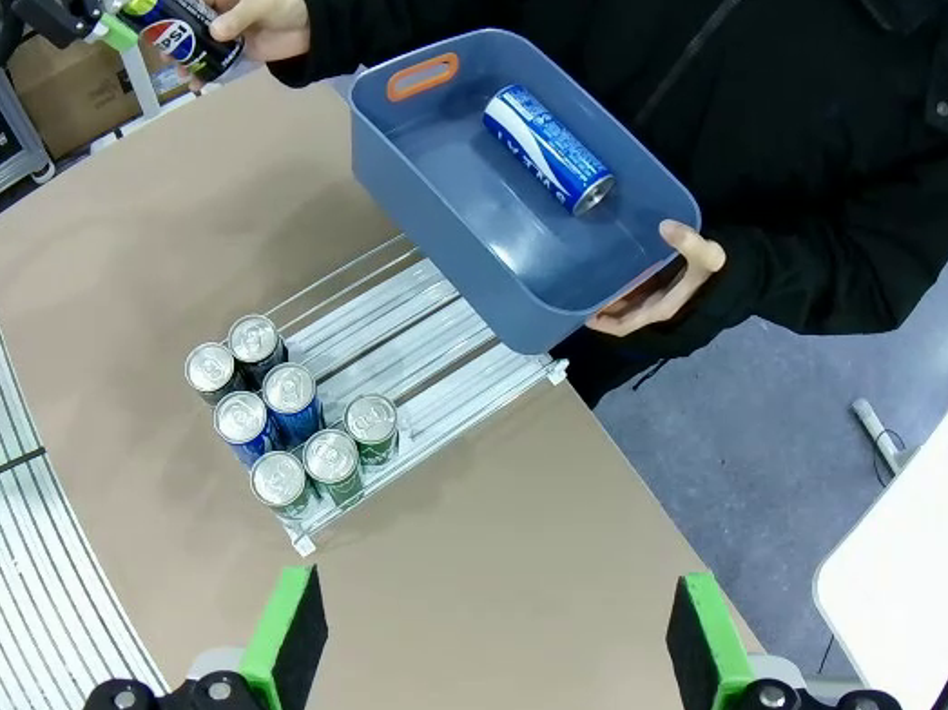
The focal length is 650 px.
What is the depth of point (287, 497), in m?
0.576
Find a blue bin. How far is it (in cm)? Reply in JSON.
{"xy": [499, 268], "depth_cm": 49.1}
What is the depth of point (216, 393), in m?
0.619
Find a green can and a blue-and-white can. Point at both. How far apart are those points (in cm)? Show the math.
Green can: at (370, 415), depth: about 61.4 cm
Blue-and-white can: at (515, 116), depth: about 56.4 cm
Offset in the image plane: about 30.9 cm
Depth offset = 61.4 - 56.4 = 5.0 cm
Distance = sqrt(offset in the image plane^2 + depth offset^2) = sqrt(30.9^2 + 5.0^2) = 31.3 cm
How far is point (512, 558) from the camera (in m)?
0.727
